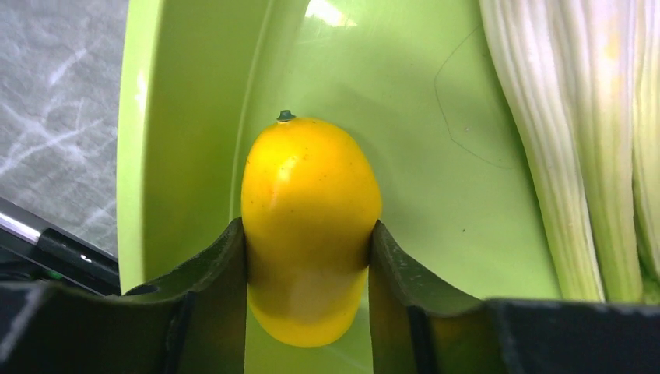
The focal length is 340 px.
- How much distance lies between the point at (x=316, y=303) and the point at (x=564, y=209), point to point? Measure in inches. Say it as you would aloud.
- five inches
- Say how far the point at (x=179, y=302) is from the point at (x=453, y=243). Measure in inches. Say it as you would aloud.
- six inches
- Figure out whether the point at (x=316, y=303) or the point at (x=128, y=134) is nearer the camera.
- the point at (x=128, y=134)
- Determine whether the point at (x=179, y=302) or the point at (x=251, y=248) is closer to the camera.
- the point at (x=179, y=302)
